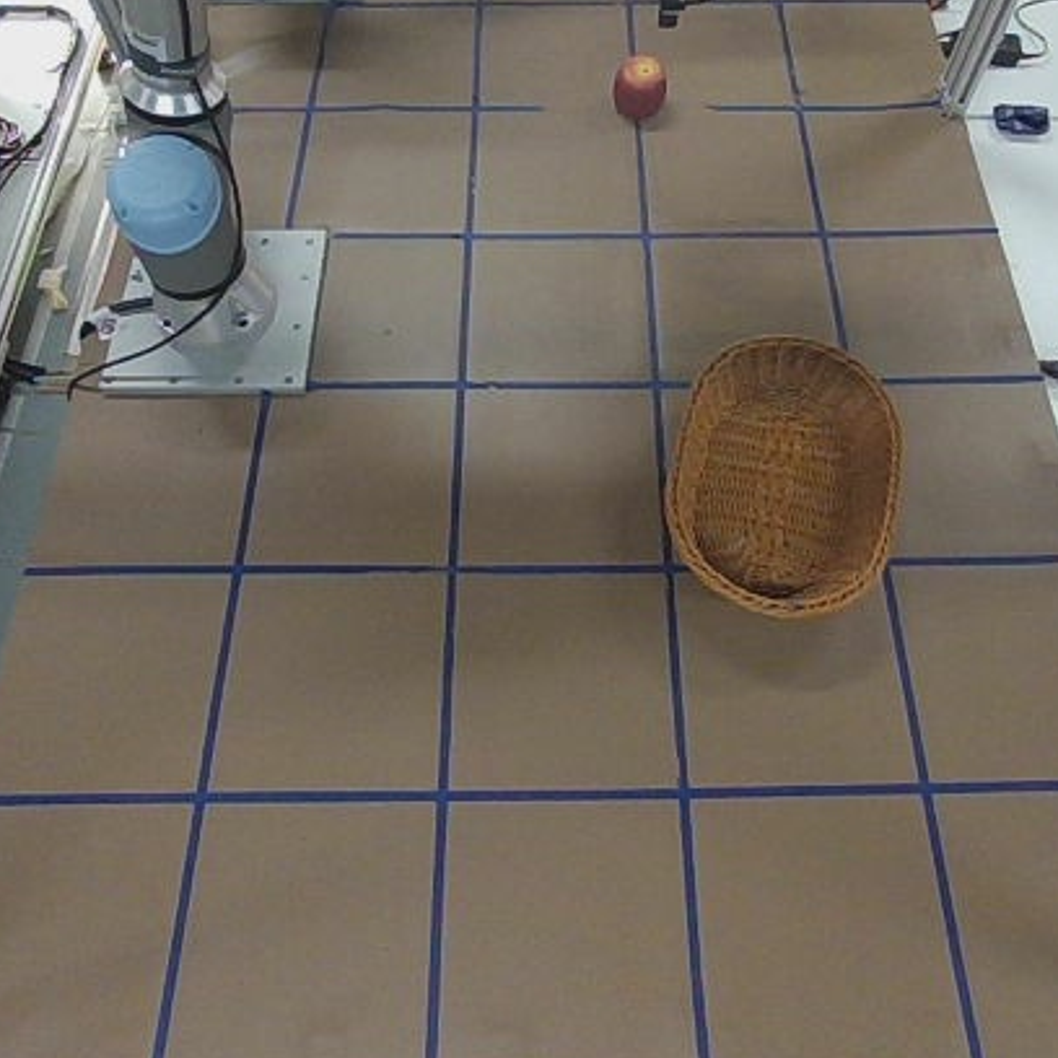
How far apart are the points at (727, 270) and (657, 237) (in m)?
0.107
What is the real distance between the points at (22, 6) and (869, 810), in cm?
274.1
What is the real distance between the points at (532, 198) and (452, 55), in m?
0.323
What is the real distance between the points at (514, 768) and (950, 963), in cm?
43.4
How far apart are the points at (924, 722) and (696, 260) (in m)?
0.632
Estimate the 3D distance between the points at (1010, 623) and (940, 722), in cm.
14.0
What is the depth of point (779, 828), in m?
0.929
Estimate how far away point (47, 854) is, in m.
0.920
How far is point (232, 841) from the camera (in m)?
0.926
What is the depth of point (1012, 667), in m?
1.001
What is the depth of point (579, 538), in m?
1.083
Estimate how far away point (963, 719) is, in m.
0.978
